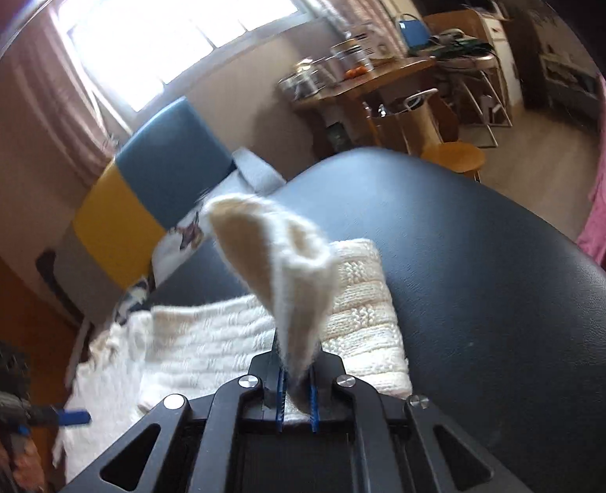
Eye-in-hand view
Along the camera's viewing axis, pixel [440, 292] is 6 in out.
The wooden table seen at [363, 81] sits 26 in from the camera.
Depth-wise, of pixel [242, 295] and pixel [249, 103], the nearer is pixel [242, 295].
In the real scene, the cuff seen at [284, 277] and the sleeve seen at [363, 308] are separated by 3 in, point to point.
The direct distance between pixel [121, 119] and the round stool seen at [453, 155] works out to 58 in.
